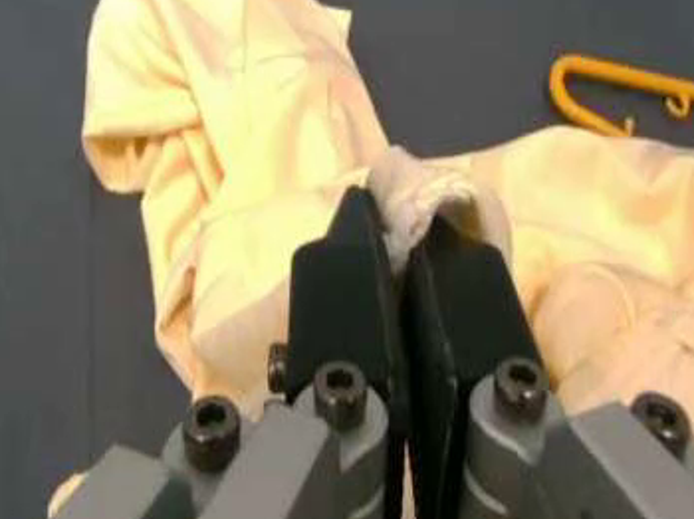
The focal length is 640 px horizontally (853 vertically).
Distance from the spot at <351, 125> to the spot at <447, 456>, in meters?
0.321m
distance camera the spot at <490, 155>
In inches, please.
17.5in
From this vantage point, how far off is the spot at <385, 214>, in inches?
5.1in
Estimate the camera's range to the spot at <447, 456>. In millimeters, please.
98mm
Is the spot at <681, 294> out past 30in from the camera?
No
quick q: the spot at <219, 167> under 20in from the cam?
Yes
